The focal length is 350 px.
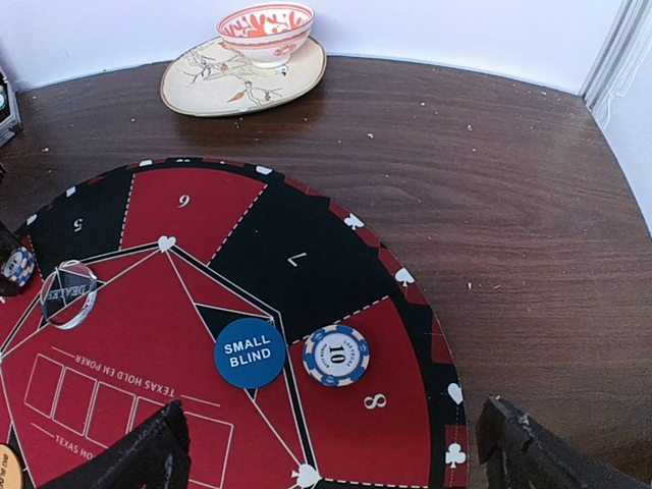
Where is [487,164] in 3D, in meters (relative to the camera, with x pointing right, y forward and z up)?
(0.154, 0.312, 0.076)

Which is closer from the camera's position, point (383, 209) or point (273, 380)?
point (273, 380)

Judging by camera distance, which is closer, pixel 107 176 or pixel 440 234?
pixel 440 234

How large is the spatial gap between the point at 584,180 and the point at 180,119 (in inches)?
17.92

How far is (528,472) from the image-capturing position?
6.4 centimetres

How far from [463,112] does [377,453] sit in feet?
1.135

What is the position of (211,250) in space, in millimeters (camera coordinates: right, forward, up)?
(-93, 258, -7)

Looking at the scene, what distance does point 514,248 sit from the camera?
0.864ft

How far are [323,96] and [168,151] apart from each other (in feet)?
0.583

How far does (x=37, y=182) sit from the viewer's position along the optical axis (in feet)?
0.999

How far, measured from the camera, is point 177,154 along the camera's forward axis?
317 mm

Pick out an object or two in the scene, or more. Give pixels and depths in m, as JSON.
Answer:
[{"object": "blue small-blind disc", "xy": [250, 352], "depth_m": 0.214}]

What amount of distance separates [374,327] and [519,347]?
0.110 m

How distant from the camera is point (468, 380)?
8.25 inches

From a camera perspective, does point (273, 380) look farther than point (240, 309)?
No

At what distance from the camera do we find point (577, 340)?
21.9 centimetres

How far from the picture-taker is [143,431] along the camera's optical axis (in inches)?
2.74

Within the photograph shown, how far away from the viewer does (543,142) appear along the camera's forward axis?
33.6 cm
